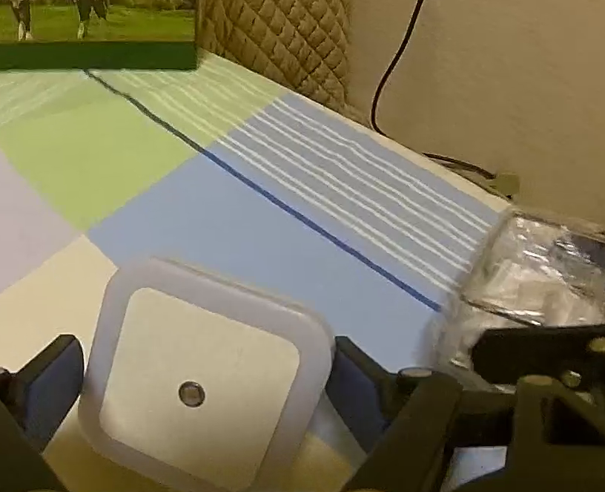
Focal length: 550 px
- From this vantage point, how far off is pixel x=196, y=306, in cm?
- around 14 centimetres
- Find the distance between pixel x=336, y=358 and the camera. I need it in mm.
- around 136 millimetres
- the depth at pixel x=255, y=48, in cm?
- around 62 centimetres
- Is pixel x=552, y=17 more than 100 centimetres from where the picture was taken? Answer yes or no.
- no
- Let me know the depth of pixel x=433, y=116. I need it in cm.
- around 82 centimetres
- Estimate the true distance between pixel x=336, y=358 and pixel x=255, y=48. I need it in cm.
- around 55 centimetres
